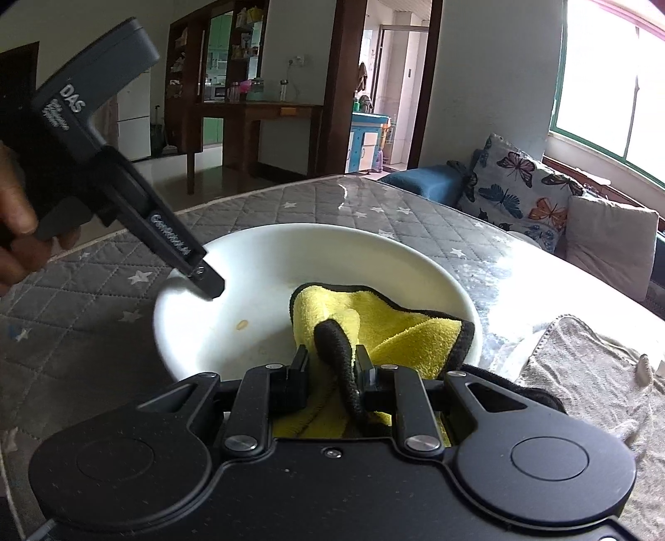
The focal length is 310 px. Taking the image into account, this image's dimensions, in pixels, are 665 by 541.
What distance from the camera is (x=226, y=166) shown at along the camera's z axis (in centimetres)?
313.6

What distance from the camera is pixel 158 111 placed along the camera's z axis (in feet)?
11.293

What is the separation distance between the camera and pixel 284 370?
96 millimetres

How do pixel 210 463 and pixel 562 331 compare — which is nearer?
pixel 210 463

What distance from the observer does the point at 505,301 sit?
1.001 feet

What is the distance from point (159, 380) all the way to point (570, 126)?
2717 mm

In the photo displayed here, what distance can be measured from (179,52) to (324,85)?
9.074 ft

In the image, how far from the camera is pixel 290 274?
0.943ft

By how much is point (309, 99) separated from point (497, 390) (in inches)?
102.52

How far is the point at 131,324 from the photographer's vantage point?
21.2 centimetres

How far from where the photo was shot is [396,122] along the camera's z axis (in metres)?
3.598

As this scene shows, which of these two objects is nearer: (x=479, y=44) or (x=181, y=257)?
(x=181, y=257)

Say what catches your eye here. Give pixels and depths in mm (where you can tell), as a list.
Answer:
- grey towel [590,375]: 212 mm
- yellow cloth [399,333]

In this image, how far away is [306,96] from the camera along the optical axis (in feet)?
7.280

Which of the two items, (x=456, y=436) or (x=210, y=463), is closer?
(x=210, y=463)

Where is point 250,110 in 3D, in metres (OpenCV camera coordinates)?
(-0.512, -1.032, 1.693)

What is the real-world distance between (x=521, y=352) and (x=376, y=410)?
216 mm

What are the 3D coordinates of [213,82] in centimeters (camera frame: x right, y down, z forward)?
(-161.2, -262.3, 340.5)
